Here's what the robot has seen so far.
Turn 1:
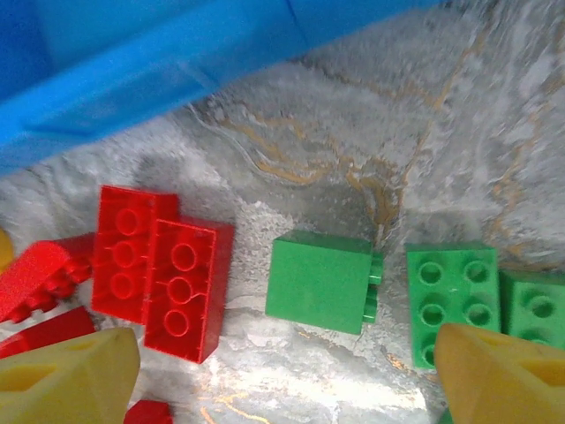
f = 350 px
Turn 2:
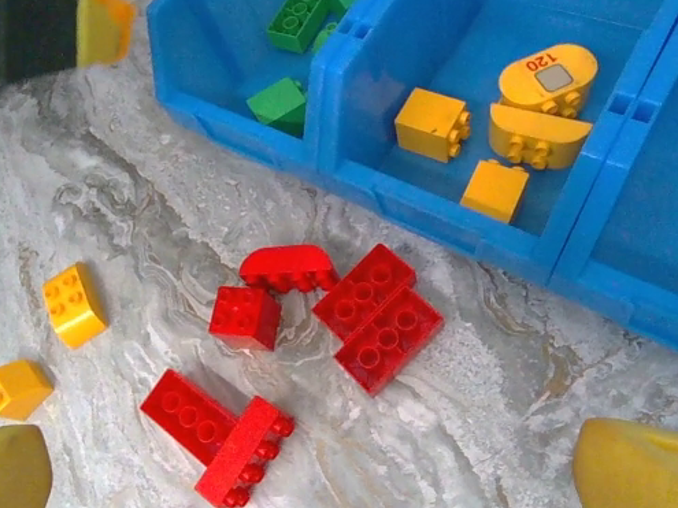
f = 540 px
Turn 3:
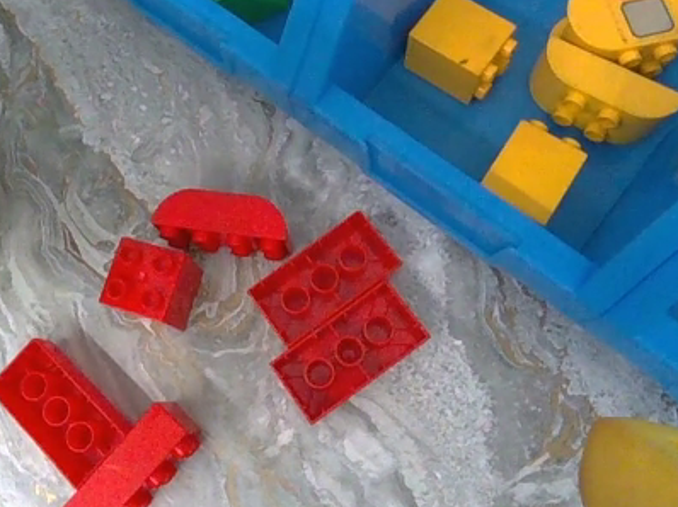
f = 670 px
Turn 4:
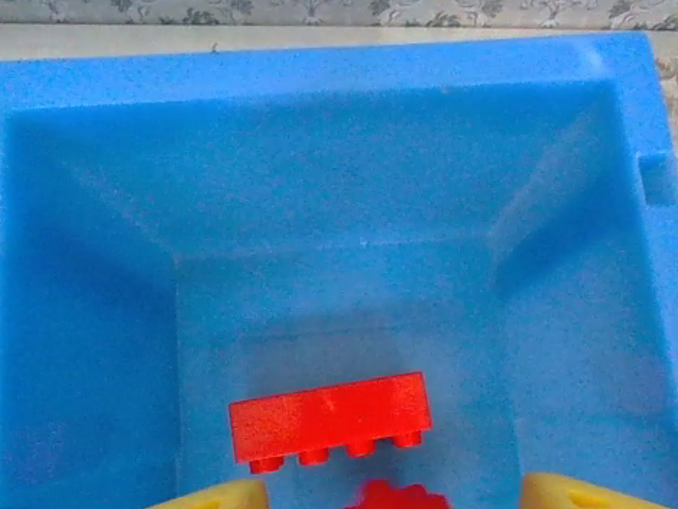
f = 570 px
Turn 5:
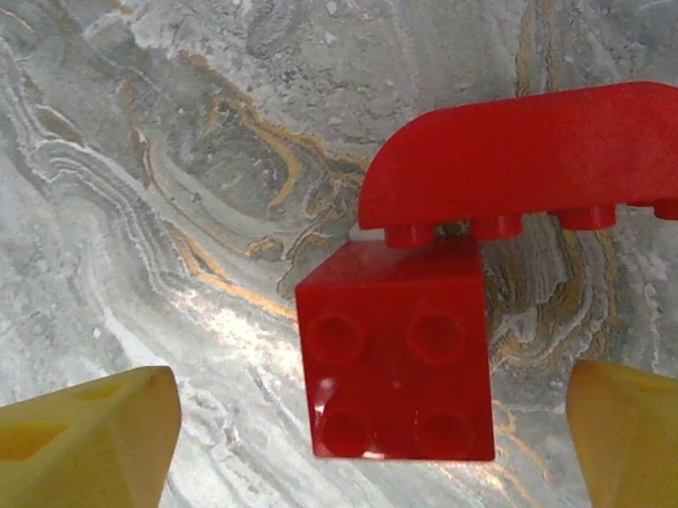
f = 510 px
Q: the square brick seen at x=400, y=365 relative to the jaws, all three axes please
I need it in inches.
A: right by 0.2, then up by 0.4, then back by 0.2
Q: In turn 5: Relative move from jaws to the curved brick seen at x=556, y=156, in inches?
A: right by 1.1, then up by 1.7, then forward by 0.3
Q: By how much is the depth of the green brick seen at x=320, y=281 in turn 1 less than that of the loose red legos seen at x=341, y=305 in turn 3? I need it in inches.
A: 6.4
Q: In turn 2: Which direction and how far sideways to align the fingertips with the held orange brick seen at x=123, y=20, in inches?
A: left by 3.8
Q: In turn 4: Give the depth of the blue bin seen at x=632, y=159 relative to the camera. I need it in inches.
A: 4.9
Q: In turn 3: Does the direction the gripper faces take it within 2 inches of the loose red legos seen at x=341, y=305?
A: no
